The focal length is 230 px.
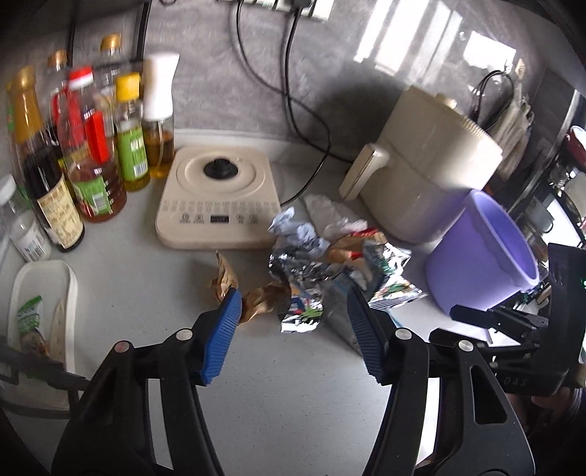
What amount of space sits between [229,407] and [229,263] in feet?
0.549

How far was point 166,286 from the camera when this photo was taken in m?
0.224

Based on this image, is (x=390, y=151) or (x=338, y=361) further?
(x=390, y=151)

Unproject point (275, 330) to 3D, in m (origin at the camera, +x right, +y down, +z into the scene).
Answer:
(-0.018, 0.104, 0.231)

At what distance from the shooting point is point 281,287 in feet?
0.735

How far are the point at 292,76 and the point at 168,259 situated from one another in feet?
1.155

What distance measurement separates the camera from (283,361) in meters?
0.210

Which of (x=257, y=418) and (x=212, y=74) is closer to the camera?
(x=257, y=418)

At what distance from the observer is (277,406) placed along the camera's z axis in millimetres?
175

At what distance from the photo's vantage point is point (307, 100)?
367mm

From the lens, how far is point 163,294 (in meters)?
0.217

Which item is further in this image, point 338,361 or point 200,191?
point 200,191

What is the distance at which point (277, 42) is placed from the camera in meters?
0.267

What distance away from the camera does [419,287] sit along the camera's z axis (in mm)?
330

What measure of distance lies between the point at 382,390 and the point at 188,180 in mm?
390

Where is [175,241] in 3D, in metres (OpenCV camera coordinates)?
(-0.136, 0.008, 0.240)

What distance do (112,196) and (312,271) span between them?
0.286 meters
